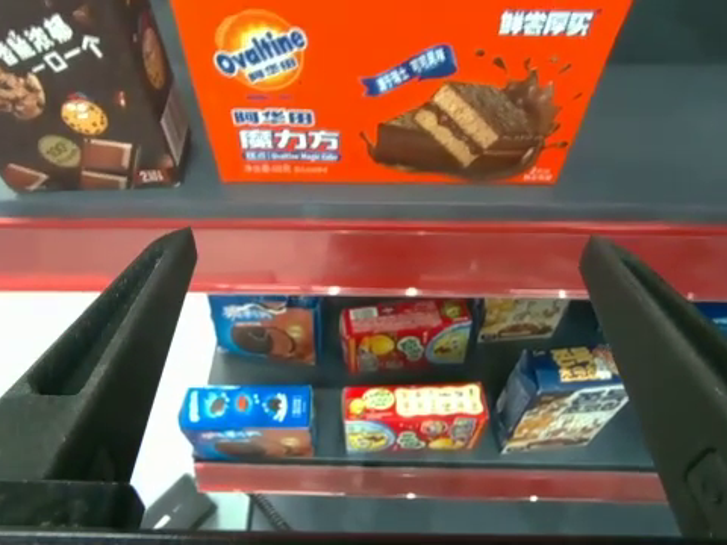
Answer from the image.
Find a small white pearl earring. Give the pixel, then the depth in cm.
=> Not in this picture
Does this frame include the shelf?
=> Yes
